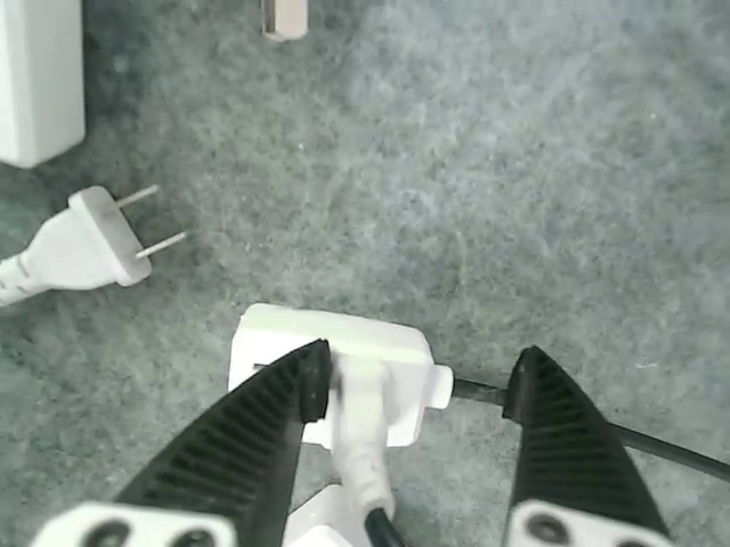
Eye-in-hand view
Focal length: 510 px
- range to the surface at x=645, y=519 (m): 0.077
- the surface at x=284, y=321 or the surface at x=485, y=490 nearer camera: surface at x=284, y=321
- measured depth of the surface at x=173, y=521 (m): 0.073
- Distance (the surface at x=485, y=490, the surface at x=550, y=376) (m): 0.055
